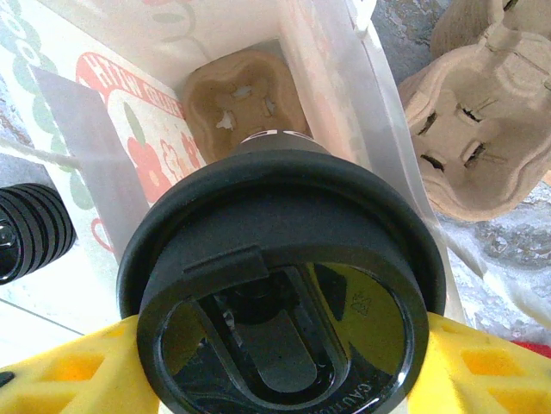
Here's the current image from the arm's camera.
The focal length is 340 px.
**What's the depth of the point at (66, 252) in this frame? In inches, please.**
Somewhere near 14.6 inches.

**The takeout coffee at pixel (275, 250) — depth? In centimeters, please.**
The depth is 6.4 centimeters.

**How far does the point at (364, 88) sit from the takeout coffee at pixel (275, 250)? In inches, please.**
3.2 inches or so.

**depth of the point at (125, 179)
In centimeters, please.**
About 14.7 centimeters.

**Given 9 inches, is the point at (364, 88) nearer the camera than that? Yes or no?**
Yes.

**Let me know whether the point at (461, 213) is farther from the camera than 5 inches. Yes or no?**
Yes.

